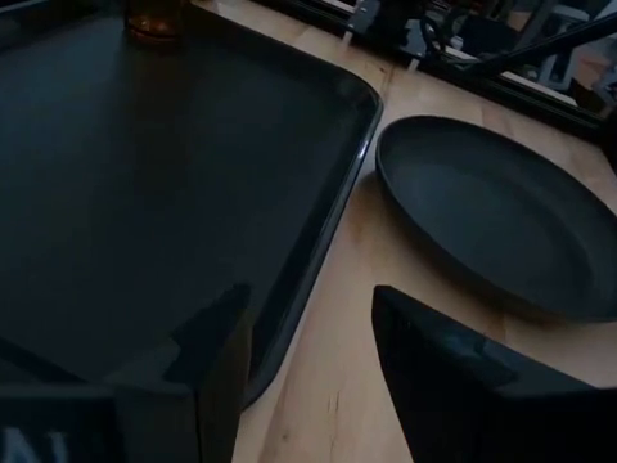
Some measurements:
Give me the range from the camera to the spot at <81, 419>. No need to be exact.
3 cm, roughly.
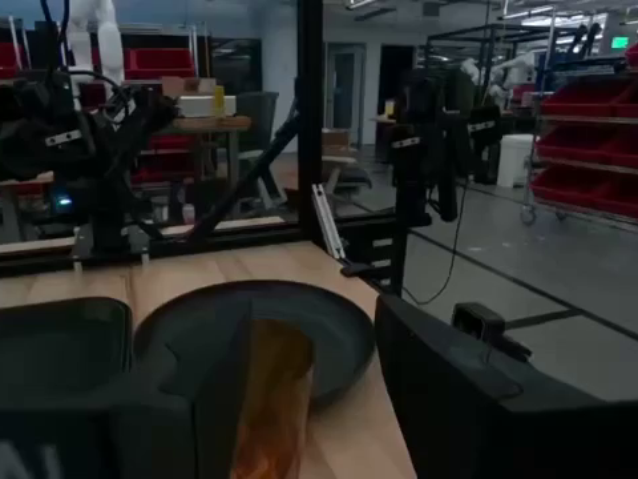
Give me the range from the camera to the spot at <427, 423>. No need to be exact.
8 cm, roughly.
